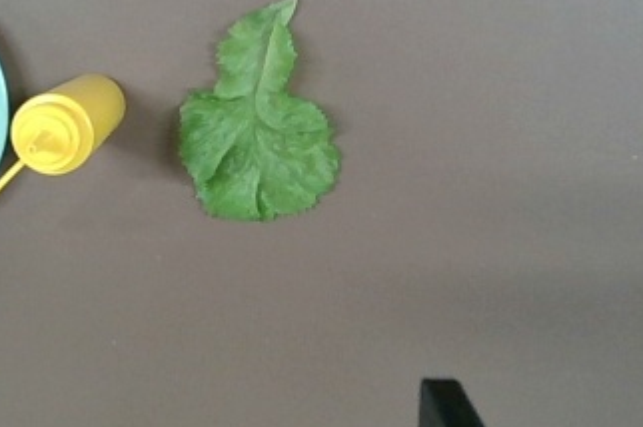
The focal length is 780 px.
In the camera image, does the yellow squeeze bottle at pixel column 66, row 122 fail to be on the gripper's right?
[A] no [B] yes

[B]

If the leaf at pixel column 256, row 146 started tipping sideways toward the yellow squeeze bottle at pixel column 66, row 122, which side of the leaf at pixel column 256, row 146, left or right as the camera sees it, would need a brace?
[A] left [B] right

[A]

